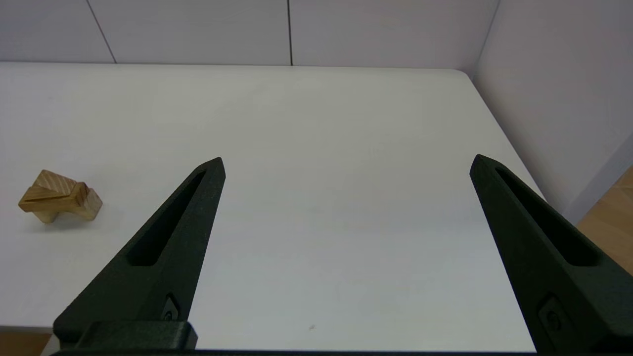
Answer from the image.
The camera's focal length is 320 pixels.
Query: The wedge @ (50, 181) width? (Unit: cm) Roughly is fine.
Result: About 8 cm.
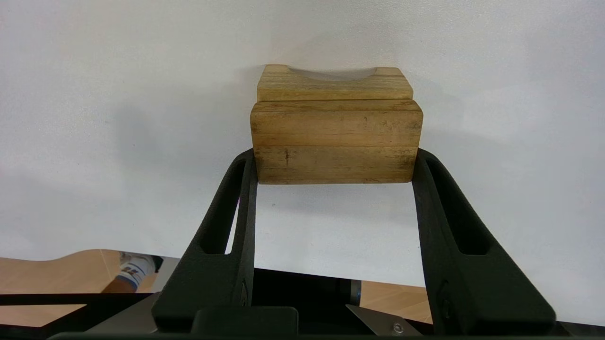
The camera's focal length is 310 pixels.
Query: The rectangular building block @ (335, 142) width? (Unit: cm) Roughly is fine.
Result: About 4 cm.
